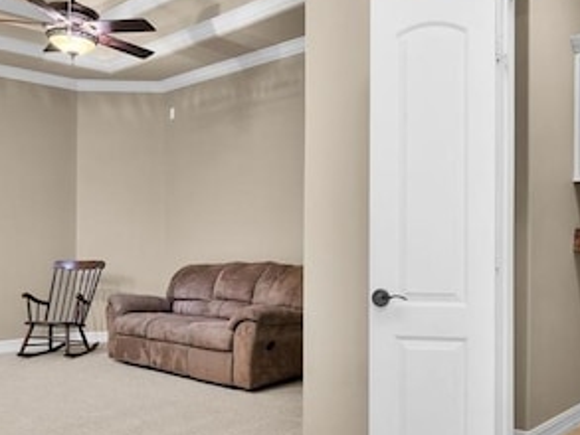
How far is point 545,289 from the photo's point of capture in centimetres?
344

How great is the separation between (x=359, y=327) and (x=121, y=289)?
566 centimetres

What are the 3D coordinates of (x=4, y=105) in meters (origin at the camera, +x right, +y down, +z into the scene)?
(-3.01, -1.18, 7.54)

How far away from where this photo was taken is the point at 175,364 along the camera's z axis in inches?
222

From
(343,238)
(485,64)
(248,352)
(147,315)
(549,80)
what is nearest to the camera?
(485,64)

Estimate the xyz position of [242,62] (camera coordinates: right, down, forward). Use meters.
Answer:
(-0.46, -1.66, 7.00)

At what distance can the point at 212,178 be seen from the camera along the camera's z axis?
7.34m

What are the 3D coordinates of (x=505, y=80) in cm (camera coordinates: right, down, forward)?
(83, -53, 230)

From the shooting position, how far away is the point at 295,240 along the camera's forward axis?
6285 millimetres

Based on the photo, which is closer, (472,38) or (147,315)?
(472,38)

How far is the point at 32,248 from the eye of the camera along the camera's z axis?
24.9 ft

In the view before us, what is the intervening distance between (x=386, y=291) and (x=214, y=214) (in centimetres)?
509

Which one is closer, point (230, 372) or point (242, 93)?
point (230, 372)

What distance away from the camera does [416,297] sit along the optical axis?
7.56 feet

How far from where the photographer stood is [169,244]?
7.88 m

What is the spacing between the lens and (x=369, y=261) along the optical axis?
2.57 meters

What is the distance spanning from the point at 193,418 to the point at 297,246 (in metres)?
2.35

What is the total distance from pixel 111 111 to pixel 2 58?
1201 mm

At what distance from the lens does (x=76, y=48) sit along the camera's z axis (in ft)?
15.2

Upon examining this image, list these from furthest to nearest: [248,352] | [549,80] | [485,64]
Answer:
[248,352], [549,80], [485,64]

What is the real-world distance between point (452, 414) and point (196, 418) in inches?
98.3

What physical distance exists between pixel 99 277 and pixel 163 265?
2.30 ft

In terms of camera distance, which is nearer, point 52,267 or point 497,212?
point 497,212
